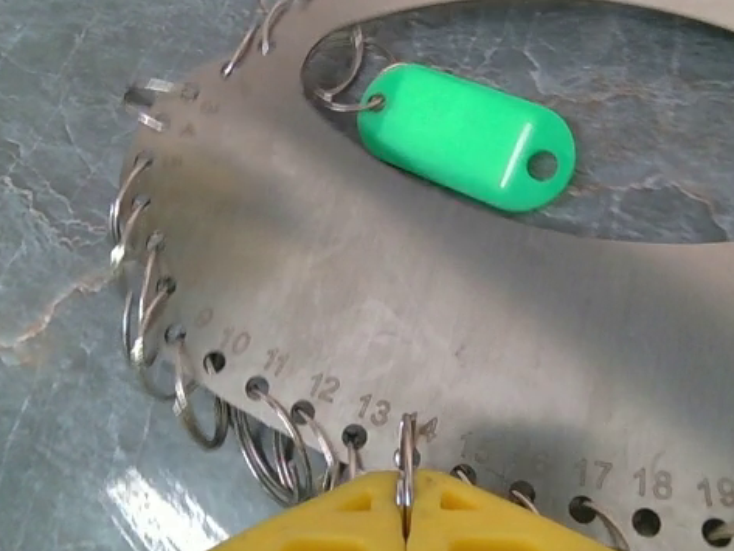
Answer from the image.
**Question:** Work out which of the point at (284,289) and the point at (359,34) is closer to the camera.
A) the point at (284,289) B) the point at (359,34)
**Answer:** A

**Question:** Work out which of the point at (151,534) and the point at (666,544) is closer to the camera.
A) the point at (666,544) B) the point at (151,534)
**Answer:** A

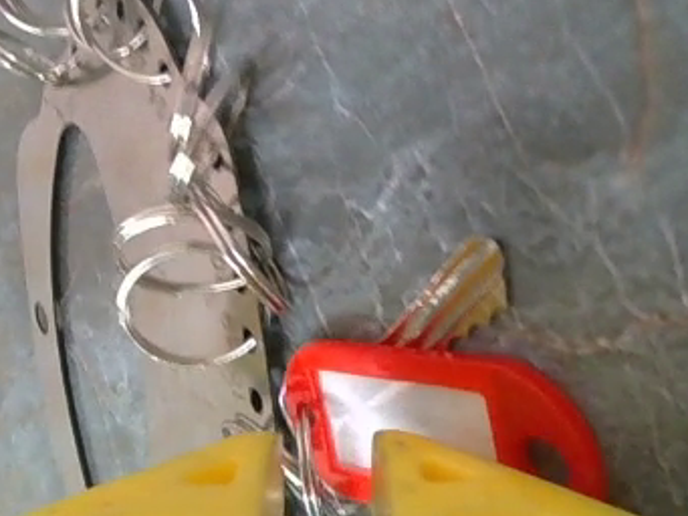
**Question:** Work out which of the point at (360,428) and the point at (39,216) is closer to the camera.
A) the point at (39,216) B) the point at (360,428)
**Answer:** B

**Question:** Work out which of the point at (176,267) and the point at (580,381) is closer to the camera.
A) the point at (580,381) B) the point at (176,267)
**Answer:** A

